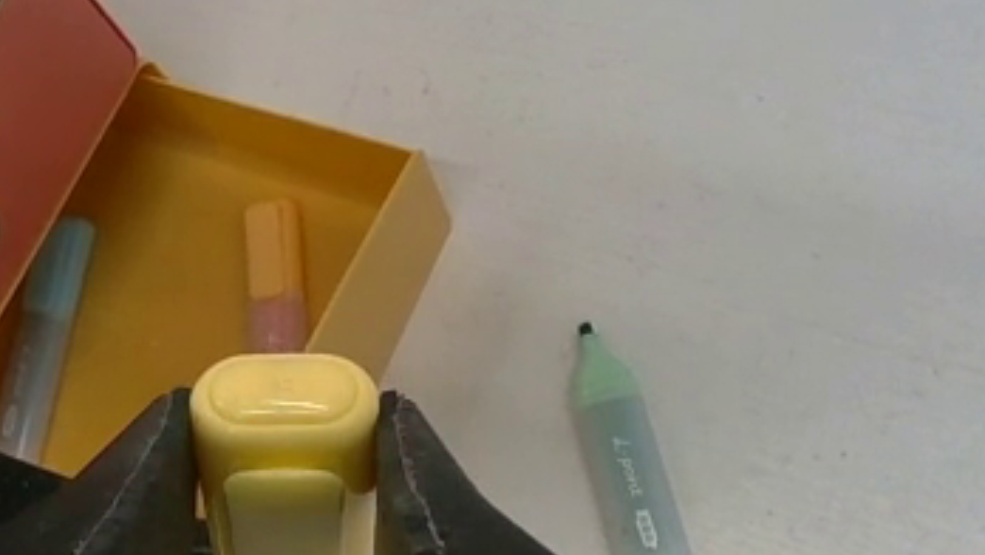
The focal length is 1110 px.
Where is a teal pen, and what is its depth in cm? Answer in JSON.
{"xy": [643, 522], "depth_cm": 36.0}
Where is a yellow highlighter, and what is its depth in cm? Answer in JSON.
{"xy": [284, 423], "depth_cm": 13.1}
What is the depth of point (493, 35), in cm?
45.2
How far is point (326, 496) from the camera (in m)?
0.14
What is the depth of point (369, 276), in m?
0.38
